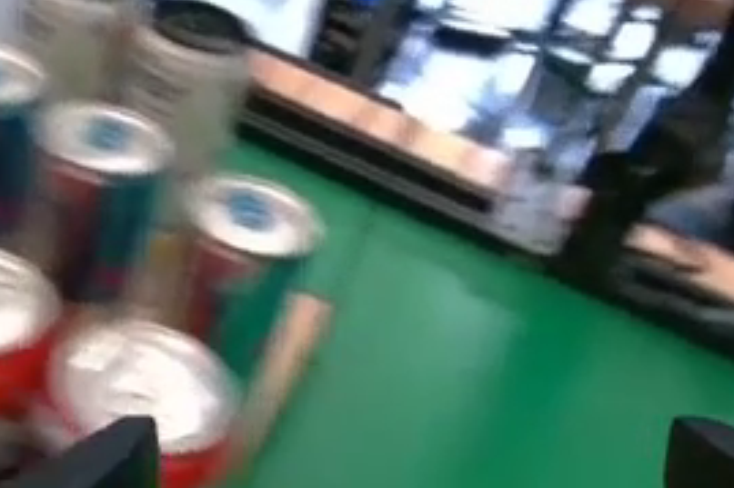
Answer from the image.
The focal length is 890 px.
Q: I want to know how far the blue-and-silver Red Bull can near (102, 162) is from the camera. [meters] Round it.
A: 0.35 m
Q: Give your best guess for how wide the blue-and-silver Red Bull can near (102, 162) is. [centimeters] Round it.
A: 5 cm
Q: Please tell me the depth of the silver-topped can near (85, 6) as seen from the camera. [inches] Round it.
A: 16 in
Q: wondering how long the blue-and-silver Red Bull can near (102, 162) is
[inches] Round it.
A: 3 in
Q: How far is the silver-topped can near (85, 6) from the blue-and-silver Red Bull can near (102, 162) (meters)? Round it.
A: 0.11 m
